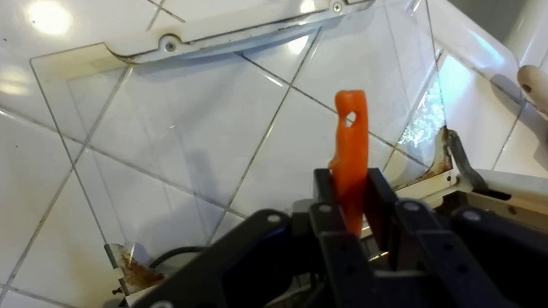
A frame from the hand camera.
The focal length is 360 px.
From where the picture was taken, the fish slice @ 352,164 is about 15.8 centimetres away.
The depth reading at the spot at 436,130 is 32.9 centimetres.
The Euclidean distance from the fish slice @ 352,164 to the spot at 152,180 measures 16.7 centimetres.
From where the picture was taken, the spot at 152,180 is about 26.9 centimetres away.
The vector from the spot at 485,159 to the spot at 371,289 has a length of 33.1 centimetres.
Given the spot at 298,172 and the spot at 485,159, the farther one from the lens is the spot at 485,159.
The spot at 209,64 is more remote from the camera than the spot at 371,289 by 18.9 centimetres.
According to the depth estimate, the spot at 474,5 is 45.3 centimetres from the camera.
